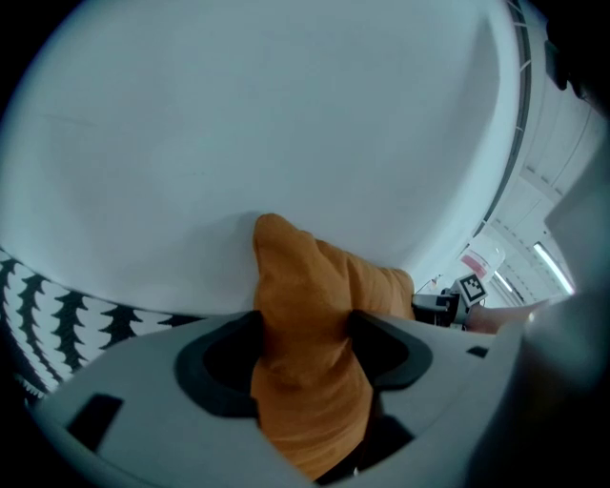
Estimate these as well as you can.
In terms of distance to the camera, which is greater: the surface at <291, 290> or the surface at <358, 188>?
The surface at <358, 188>.
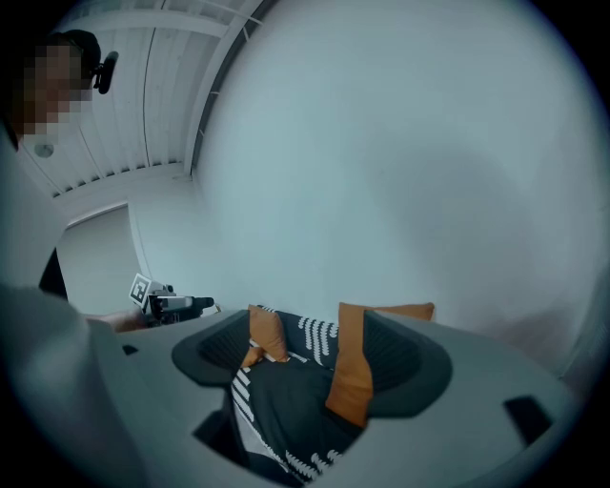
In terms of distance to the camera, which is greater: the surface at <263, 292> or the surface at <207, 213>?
The surface at <207, 213>.
